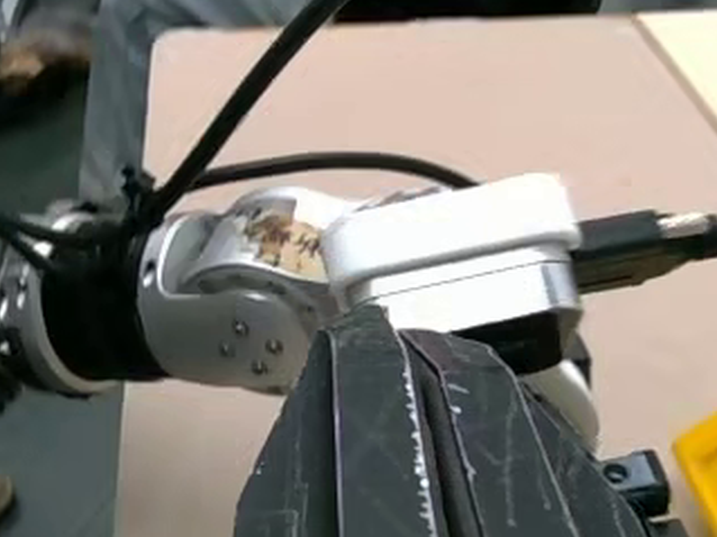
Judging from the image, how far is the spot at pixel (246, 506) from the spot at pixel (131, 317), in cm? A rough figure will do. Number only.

23

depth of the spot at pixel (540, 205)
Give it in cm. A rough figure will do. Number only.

16

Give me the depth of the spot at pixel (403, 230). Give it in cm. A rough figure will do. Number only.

16

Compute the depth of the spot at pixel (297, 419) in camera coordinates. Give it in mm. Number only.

75

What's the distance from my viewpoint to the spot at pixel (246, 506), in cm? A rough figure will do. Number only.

7

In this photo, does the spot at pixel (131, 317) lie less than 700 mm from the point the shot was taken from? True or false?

True.

